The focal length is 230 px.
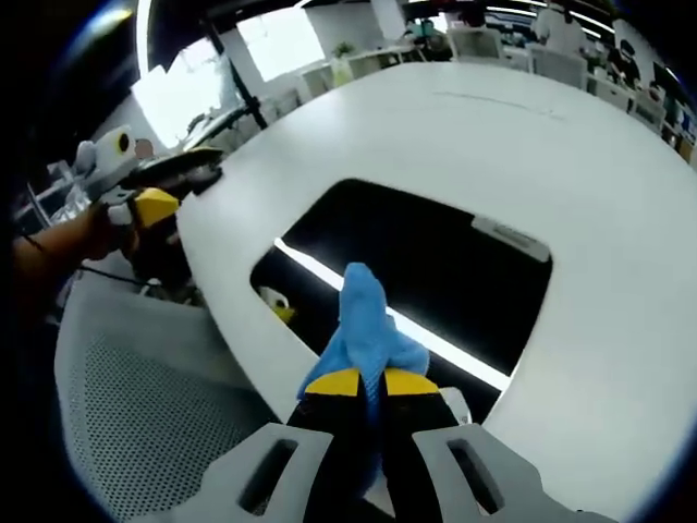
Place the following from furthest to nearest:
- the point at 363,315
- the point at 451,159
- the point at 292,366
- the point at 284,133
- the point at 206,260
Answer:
the point at 284,133
the point at 206,260
the point at 451,159
the point at 292,366
the point at 363,315

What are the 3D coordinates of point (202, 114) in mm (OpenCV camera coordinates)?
(-1964, -1894, 1921)

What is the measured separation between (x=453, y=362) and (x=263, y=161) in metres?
0.462

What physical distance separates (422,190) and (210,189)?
1.598 ft

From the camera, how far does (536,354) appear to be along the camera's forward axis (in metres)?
0.104

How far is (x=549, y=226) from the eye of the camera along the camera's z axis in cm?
14.8

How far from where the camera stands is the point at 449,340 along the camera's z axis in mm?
126

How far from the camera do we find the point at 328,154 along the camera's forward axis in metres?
0.320

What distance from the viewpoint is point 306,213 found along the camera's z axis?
0.239m

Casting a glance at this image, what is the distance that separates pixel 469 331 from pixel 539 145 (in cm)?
29.0

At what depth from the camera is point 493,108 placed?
298mm

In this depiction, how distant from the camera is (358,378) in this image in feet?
0.302

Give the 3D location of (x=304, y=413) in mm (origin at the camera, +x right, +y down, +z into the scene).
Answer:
(-19, 51, 66)

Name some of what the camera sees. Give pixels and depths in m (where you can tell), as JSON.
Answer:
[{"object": "grey mesh chair", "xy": [131, 392]}, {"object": "mirror", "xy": [437, 262]}, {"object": "cloth", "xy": [364, 317], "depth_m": 0.113}]

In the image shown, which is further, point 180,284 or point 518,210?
point 180,284

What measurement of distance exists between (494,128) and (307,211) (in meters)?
0.300

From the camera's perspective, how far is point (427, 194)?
20.8 centimetres

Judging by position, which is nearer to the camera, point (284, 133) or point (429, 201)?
point (429, 201)
